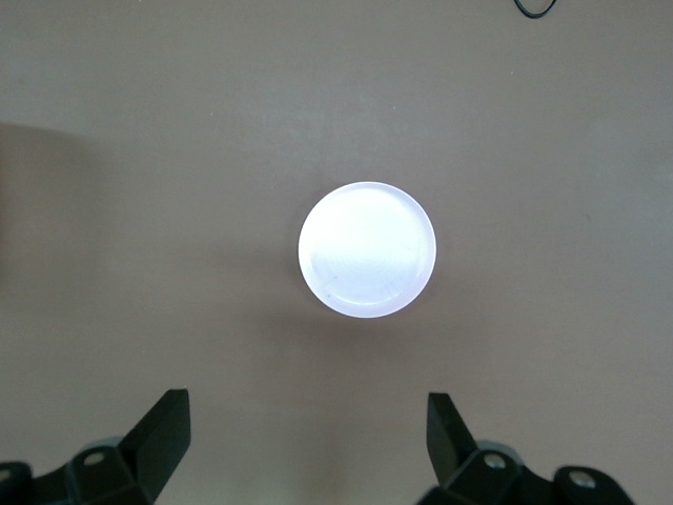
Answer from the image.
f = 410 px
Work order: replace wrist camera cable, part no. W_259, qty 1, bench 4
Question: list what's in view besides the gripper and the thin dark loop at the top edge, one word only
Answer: Disc

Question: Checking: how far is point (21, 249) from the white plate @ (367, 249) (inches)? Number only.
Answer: 18.8

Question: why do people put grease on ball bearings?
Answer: Grease cuts friction and wear between the balls and races, and helps keep out dirt and moisture.

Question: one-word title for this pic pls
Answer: Circle

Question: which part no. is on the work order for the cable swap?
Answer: The part number is W_259.

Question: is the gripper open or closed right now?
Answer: Open, jaws well apart

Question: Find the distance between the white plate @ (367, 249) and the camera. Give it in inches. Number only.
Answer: 21.8

